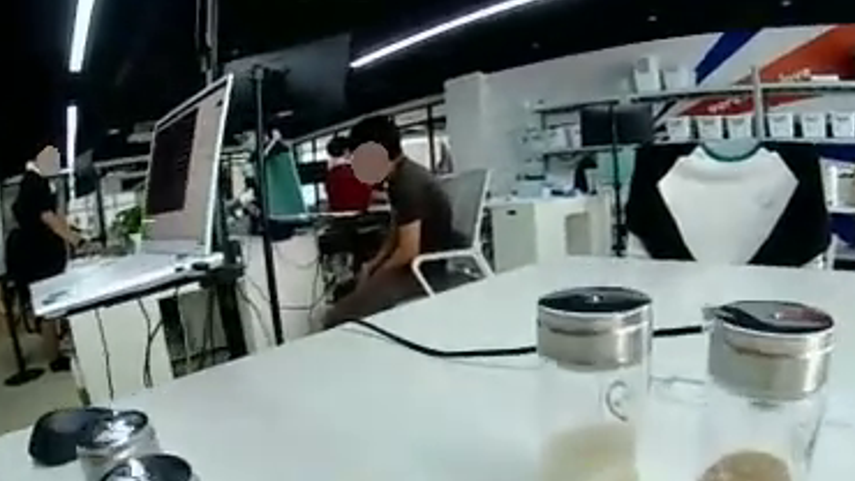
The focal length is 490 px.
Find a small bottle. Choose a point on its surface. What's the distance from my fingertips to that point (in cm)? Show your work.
Where the fingertips would meet: pixel (516, 479), depth ≈ 12.8 cm
Small bottle: pixel (592, 329), depth ≈ 20.7 cm
Ahead = object depth - fingertip depth = 20.7 - 12.8 = 7.9 cm
Right of the fingertips ≈ 3.9 cm
Down from the fingertips ≈ -3.4 cm
Straight-line distance = sqrt(ahead^2 + right^2 + down^2) = sqrt(7.9^2 + 3.9^2 + (-3.4)^2) = 9.4 cm
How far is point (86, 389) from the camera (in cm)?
156.1
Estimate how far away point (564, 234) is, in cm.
369.4
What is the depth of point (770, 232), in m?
0.897
